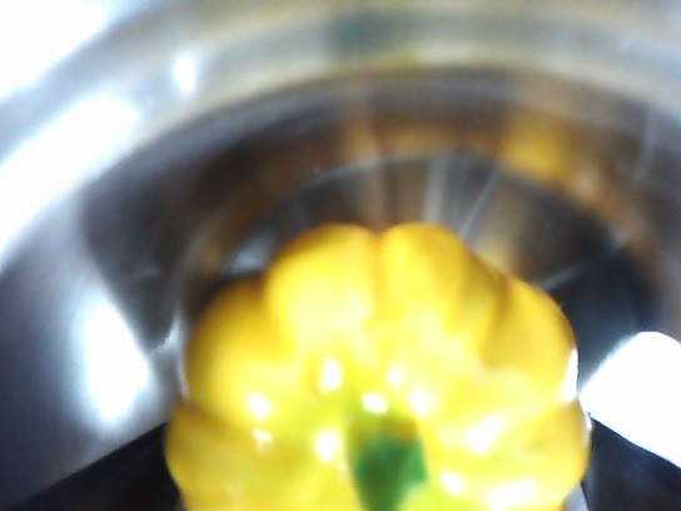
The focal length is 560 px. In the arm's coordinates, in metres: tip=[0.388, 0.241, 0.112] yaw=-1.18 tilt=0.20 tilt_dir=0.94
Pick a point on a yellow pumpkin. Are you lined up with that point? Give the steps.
Yellow pumpkin: pixel (383, 376)
Spot straight below the gripper: (385, 434)
Offset right in the picture ≈ 0.003 m
Offset up in the picture ≈ 0.025 m
Picture right, in the arm's axes = (cos(yaw), sin(yaw)) = (cos(-1.18), sin(-1.18)) = (0.381, -0.925)
Picture up, in the arm's axes = (-sin(yaw), cos(yaw)) = (0.925, 0.381)
Move = offset right × picture right + offset up × picture up = 0.003 × (0.381, -0.925) + 0.025 × (0.925, 0.381) = (0.024, 0.007) m
Target = tip + move = (0.388, 0.241) + (0.024, 0.007) = (0.412, 0.248) m
Distance to move = √(0.024² + 0.007²) = 0.025 m
Lined up (within 0.02 m)? 0.025 ≥ 0.02, so no
